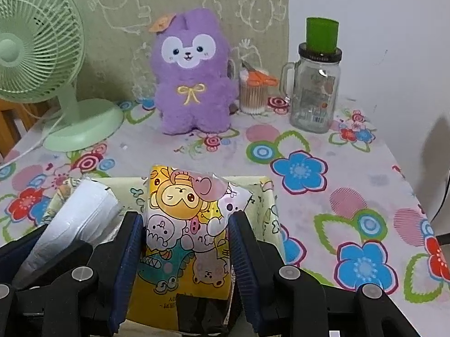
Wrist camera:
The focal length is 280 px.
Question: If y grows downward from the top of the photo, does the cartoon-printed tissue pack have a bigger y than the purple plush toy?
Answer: yes

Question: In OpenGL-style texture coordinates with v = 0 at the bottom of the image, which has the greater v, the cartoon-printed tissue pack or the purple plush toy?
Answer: the purple plush toy

